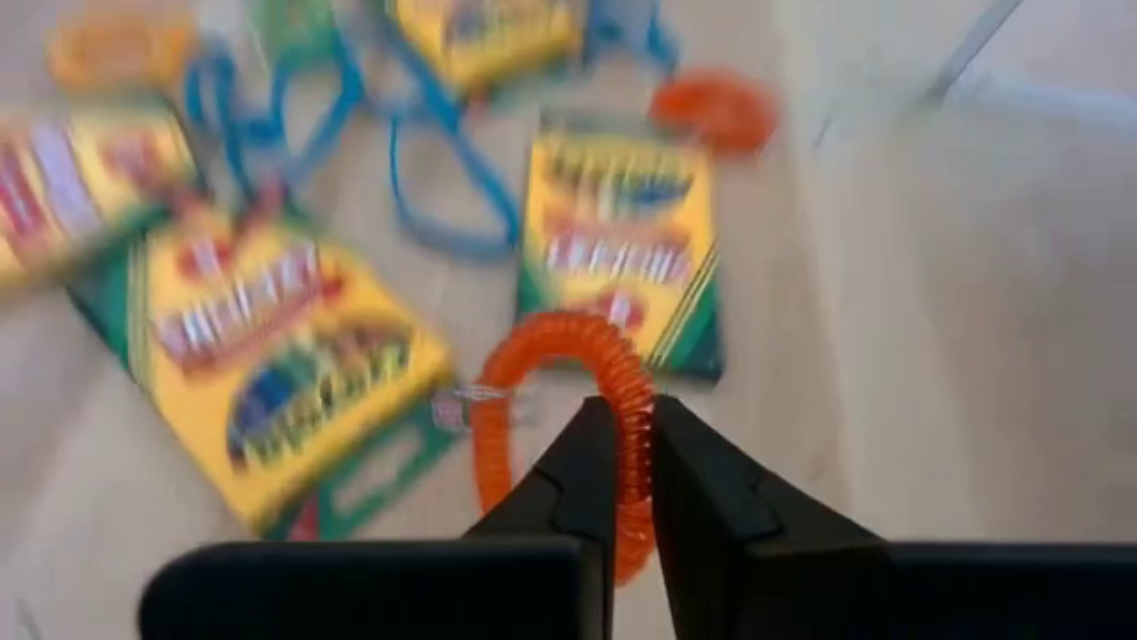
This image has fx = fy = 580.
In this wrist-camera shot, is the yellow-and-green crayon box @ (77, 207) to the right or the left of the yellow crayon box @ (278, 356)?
Left

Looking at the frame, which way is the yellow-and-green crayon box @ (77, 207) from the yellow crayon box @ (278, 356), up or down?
Up

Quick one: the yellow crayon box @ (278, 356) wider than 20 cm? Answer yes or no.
No

